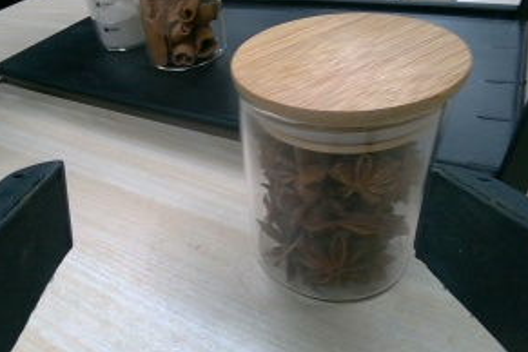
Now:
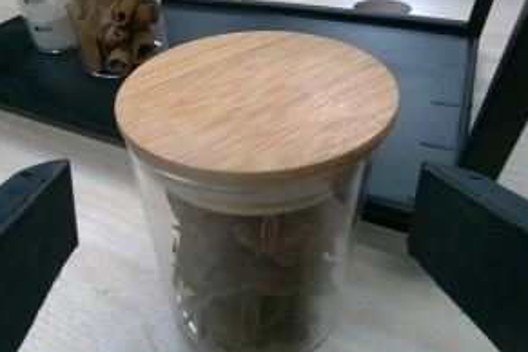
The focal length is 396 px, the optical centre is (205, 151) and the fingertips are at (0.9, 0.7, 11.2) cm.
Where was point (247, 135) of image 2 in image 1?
[350, 87]
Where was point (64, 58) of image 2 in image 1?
[130, 56]
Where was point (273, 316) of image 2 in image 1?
[357, 251]
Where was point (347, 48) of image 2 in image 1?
[418, 23]
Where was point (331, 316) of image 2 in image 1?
[403, 259]
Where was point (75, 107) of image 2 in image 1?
[147, 97]
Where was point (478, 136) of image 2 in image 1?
out of view
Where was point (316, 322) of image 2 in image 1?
[391, 263]
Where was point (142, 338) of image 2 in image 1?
[235, 281]
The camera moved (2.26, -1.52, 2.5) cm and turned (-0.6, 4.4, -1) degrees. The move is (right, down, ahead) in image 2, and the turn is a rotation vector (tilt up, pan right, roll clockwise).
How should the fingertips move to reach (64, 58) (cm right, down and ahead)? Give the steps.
Match in image 1: (130, 56)
Lens distortion: small
With the camera's turn undone = (130, 56) rotated by (0.6, -4.4, 1) degrees = (99, 48)
Disparity in x = 99 − 64 = 35 px
Pixels from centre = 99 − 205 = -106 px
Depth = (focal length × move right − pixels from centre × move ahead) / disparity = (396 × 2.26 − (-106) × 2.5) / 35 = (894.96 − (-265)) / 35 = 1159.96 / 35 = 33.1 cm
Right of the camera = (x − centre x) × depth / focal length = (64 − 205) × 33.1 / 396 = -11.8 cm
Down from the camera = (y − centre y) × depth / focal length = (58 − 151) × 33.1 / 396 = -7.8 cm
Offset = (right, down, depth) − fingertips = (-11.8, -7.8, 33.1) − (0.9, 0.7, 11.2) = (-12.7, -8.5, 21.9) cm
Between the fingers? no
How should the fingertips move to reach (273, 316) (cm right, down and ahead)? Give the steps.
Match in image 1: (357, 251)
Lens distortion: small
With the camera's turn undone = (357, 251) rotated by (0.6, -4.4, 1) degrees = (321, 246)
Disparity in y = 246 − 316 = -70 px
Pixels from centre = 246 − 151 = 95 px
Depth = (focal length × move down − pixels from centre × move ahead) / disparity = (396 × (-1.52) − 95 × 2.5) / (-70) = (-601.92 − 237.5) / (-70) = -839.42 / (-70) = 12.0 cm
Right of the camera = (x − centre x) × depth / focal length = (273 − 205) × 12.0 / 396 = 2.1 cm
Down from the camera = (y − centre y) × depth / focal length = (316 − 151) × 12.0 / 396 = 5.0 cm
Offset = (right, down, depth) − fingertips = (2.1, 5.0, 12.0) − (0.9, 0.7, 11.2) = (1.2, 4.3, 0.8) cm
Between the fingers? no
